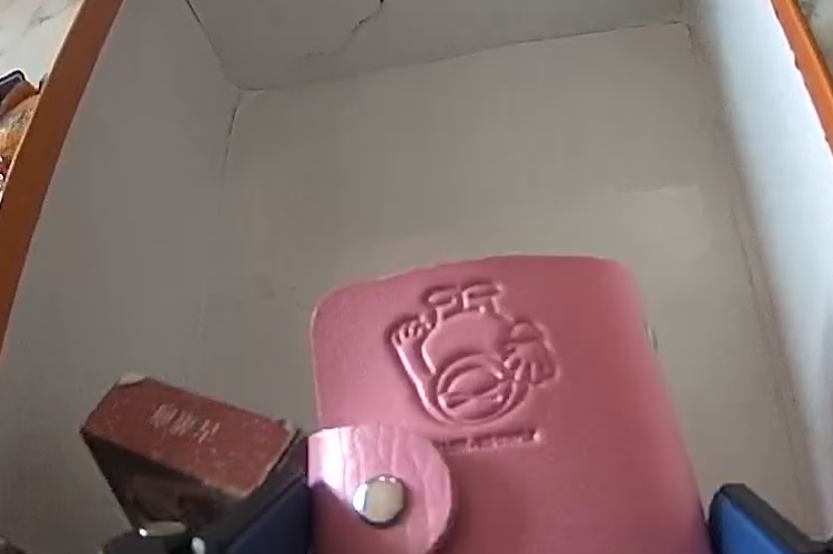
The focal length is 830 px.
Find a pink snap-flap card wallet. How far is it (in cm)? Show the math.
Location: (505, 517)
Endpoints: (314, 533), (693, 479)
Apparent span = √((693 - 314)² + (533 - 479)²) = 383 px
Physical span ≈ 6.2 cm
Distance from the camera = focal length × physical span / apparent span = 830 × 6.2 / 383 = 13.4 cm
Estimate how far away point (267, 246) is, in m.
0.328
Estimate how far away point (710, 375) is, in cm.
27.1
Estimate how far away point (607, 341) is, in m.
0.144
